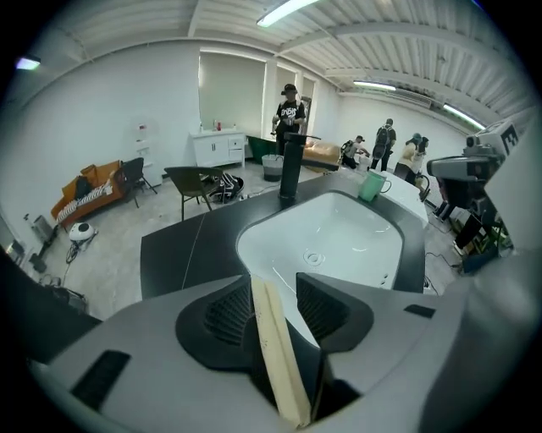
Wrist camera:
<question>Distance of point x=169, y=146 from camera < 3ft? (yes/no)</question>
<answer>No.</answer>
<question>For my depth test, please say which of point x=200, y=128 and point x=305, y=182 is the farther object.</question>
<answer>point x=200, y=128</answer>
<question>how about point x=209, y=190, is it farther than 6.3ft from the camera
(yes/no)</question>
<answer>No.</answer>
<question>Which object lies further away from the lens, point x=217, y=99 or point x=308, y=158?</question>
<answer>point x=217, y=99</answer>
